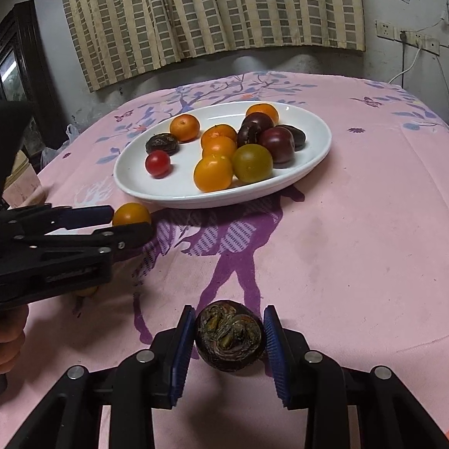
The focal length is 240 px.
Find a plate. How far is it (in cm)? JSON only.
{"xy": [180, 188], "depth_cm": 23.6}
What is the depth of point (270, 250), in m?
0.173
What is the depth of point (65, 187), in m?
0.330
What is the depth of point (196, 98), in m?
0.473
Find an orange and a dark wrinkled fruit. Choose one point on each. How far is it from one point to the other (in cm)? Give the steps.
Orange: at (185, 126), depth: about 29.2 cm
Dark wrinkled fruit: at (229, 338), depth: about 10.4 cm
Offset across the image: about 22.3 cm
Depth offset = 29.2 - 10.4 = 18.8 cm
Distance = sqrt(offset across the image^2 + depth offset^2) = sqrt(22.3^2 + 18.8^2) = 29.2 cm
